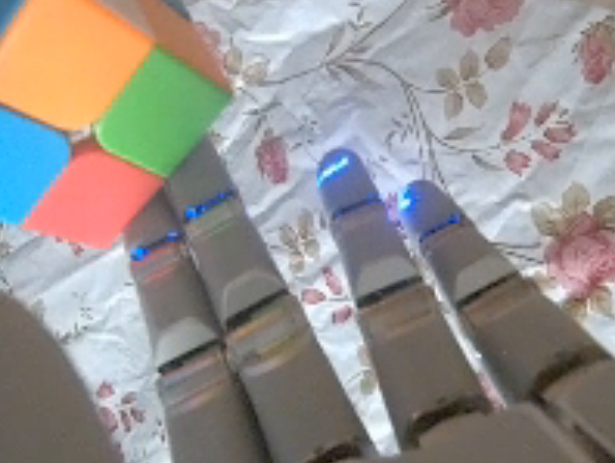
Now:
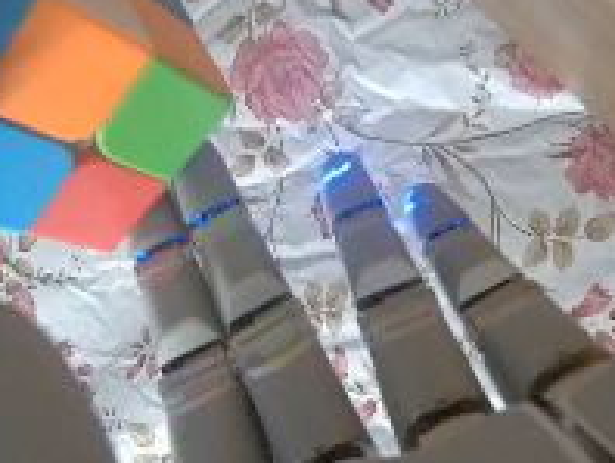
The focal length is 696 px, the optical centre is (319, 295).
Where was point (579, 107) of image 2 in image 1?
out of view
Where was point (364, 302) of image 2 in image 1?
on the gripper
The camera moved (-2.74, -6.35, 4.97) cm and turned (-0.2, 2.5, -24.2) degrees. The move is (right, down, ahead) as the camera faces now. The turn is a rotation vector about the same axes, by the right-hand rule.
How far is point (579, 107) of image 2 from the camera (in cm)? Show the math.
In image 1: out of view, so can't triangulate
Depth ~ 52.7 cm
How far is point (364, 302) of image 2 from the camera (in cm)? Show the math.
In image 1: it moves with the camera, so can't triangulate
Depth ~ 13.9 cm
